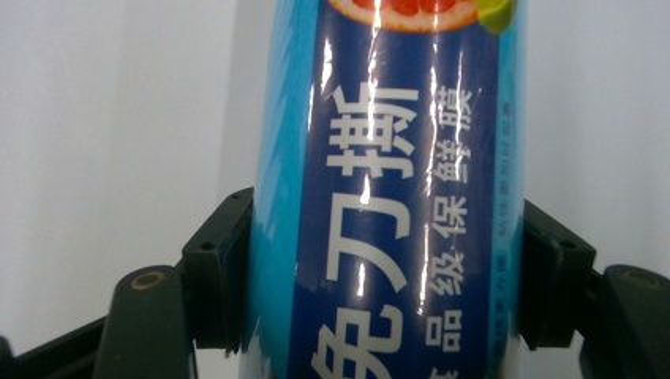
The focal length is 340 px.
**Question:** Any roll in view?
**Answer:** Yes.

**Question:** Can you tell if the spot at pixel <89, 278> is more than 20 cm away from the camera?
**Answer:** No.

